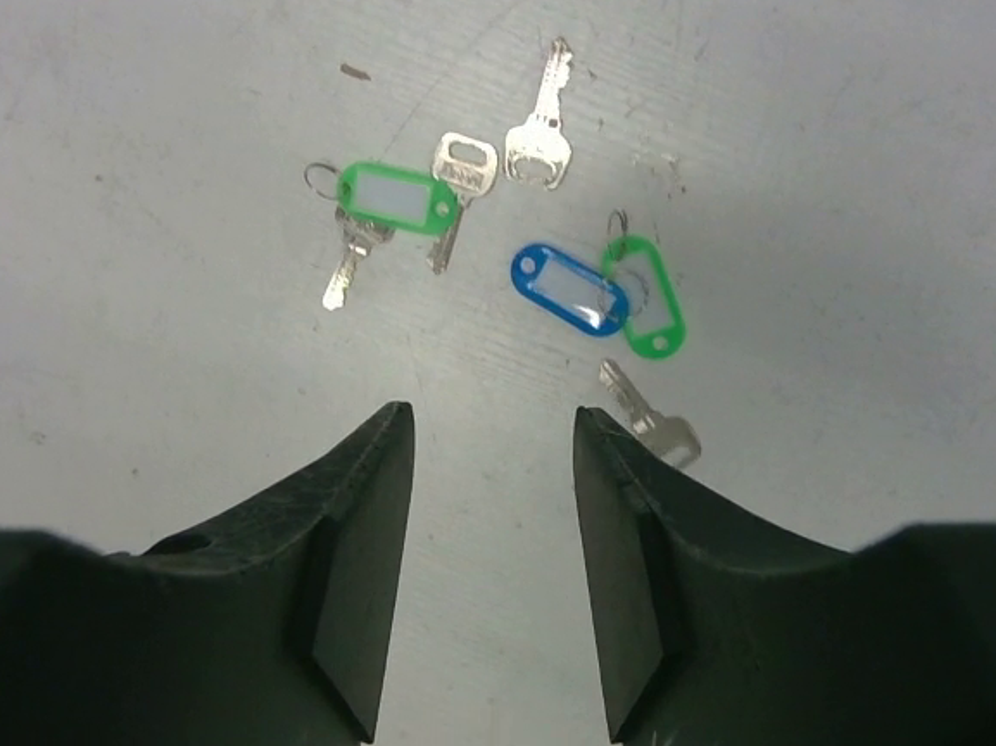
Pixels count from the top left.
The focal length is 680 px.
Question: What's the range from the camera to the green tag at x=408, y=199?
a) 26.4 cm b) 40.7 cm
Answer: a

Question: how far apart the thin silver key at x=660, y=432 and the green tag at x=408, y=199
a) 20.8 cm b) 13.4 cm
Answer: b

Question: In the real world, how long is the blue tag at x=561, y=284?
a) 29.7 cm b) 4.8 cm c) 16.2 cm d) 8.8 cm
Answer: b

Question: From where this photo was taken, how far away is the blue tag at x=561, y=284?
a) 53.3 cm b) 26.0 cm
Answer: b

Question: please estimate depth for the thin silver key at x=660, y=432
a) 26.8 cm b) 50.6 cm
Answer: a

Question: How long is the green tag at x=408, y=199 physically?
a) 3.4 cm b) 2.4 cm c) 1.7 cm d) 4.8 cm
Answer: d

Question: To grasp the green tag at x=408, y=199, what opening width is needed?
a) 2.3 cm b) 1.1 cm
Answer: a

Question: Do you know how wide the blue tag at x=561, y=284 is?
a) 2.2 cm b) 1.0 cm
Answer: a

